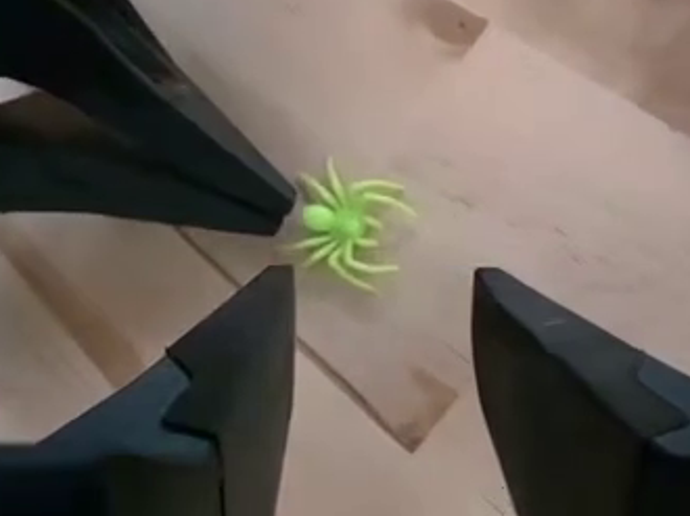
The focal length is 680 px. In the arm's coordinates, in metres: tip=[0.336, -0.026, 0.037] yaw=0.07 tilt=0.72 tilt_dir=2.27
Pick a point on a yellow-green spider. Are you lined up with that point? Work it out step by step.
Yellow-green spider: at (320, 220)
Spot straight below the gripper: (472, 310)
Error right in the picture ≈ -0.035 m
Error up in the picture ≈ 0.021 m
Picture right, in the arm's axes = (cos(yaw), sin(yaw)) = (cos(0.07), sin(0.07)) = (0.998, 0.070)
Picture up, in the arm's axes = (-sin(yaw), cos(yaw)) = (-0.070, 0.998)
Move = error right · picture right + error up · picture up = -0.035 · (0.998, 0.070) + 0.021 · (-0.070, 0.998) = (-0.036, 0.019) m
Goal = tip + move = (0.336, -0.026) + (-0.036, 0.019) = (0.300, -0.007) m
Length of the move = √((-0.036)² + 0.019²) = 0.041 m
Lined up (within 0.02 m)? 0.041 ≥ 0.02, so no
